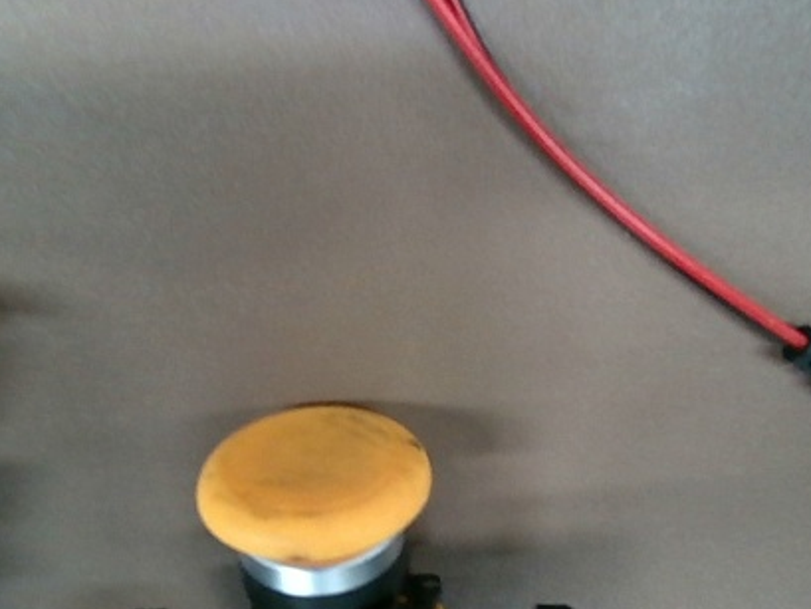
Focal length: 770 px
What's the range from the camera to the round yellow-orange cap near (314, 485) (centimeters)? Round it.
13 cm

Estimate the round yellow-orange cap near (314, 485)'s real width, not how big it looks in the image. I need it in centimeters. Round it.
4 cm

